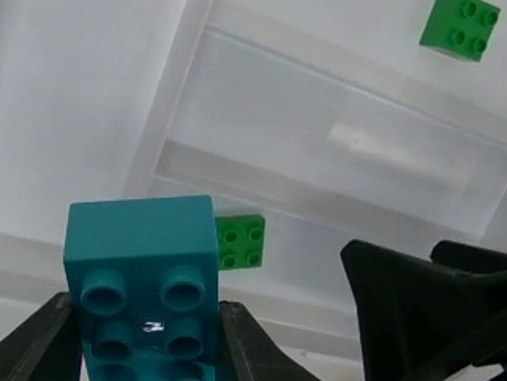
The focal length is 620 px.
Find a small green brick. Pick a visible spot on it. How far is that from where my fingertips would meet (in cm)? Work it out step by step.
Where the fingertips would meet: pixel (142, 310), depth ≈ 14.9 cm
Small green brick: pixel (460, 22), depth ≈ 35.3 cm
Ahead = object depth - fingertip depth = 35.3 - 14.9 = 20.4 cm
Right of the fingertips ≈ 17.4 cm
Down from the fingertips ≈ -14.2 cm
Straight-line distance = sqrt(ahead^2 + right^2 + down^2) = sqrt(20.4^2 + 17.4^2 + (-14.2)^2) = 30.3 cm
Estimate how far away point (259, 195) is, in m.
0.377
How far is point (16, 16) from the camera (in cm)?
30.7
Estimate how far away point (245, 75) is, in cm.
34.8
